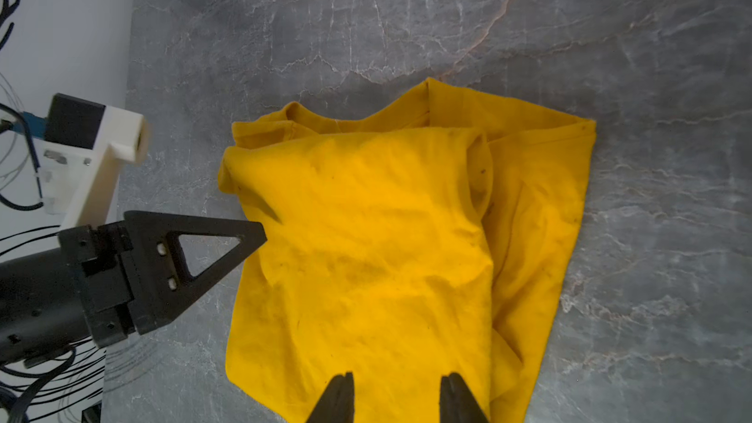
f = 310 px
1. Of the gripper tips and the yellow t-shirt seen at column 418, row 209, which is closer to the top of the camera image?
the yellow t-shirt seen at column 418, row 209
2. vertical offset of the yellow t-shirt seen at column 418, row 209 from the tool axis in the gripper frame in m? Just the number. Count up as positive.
+0.017
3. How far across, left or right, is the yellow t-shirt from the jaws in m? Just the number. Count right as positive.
+0.011
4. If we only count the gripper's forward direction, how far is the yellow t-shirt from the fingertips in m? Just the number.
0.084
